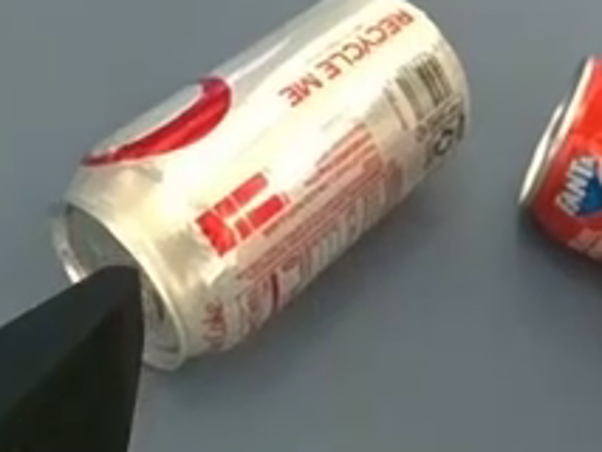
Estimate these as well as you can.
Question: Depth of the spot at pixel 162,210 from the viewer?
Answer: Estimated at 0.22 m.

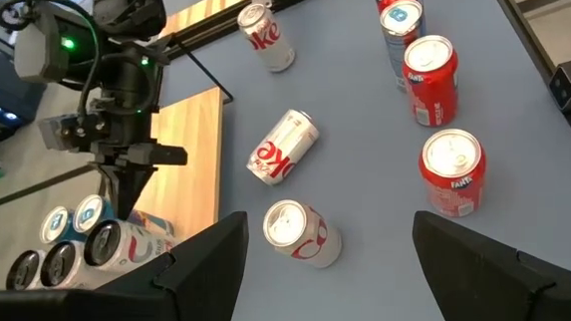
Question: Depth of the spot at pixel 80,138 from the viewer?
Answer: Estimated at 0.34 m.

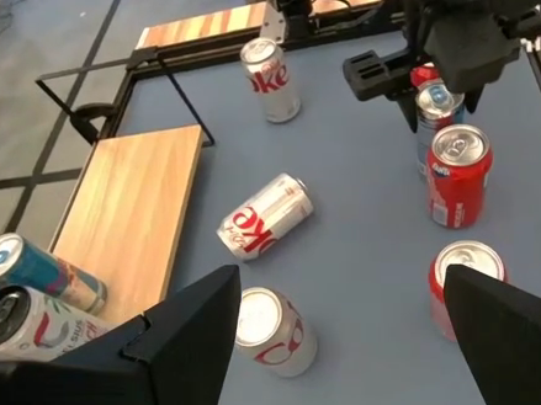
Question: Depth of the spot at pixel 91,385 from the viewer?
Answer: Estimated at 0.05 m.

